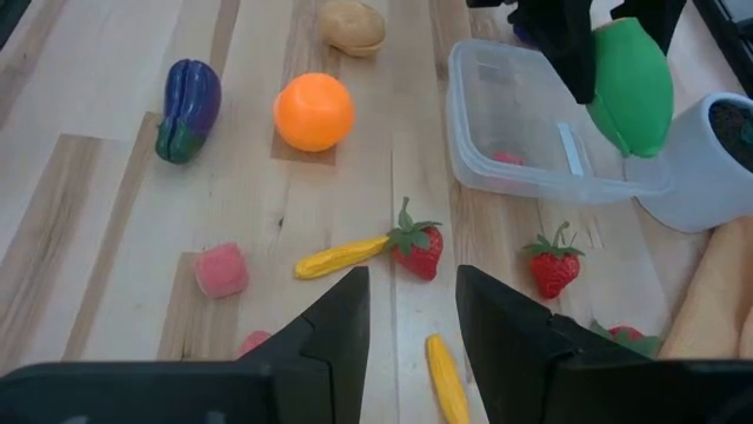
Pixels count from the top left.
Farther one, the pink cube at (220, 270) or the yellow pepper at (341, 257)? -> the yellow pepper
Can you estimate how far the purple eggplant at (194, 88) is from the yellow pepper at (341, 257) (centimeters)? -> approximately 14.4 cm
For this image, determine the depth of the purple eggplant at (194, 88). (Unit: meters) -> approximately 0.245 m
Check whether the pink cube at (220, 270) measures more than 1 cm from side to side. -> yes
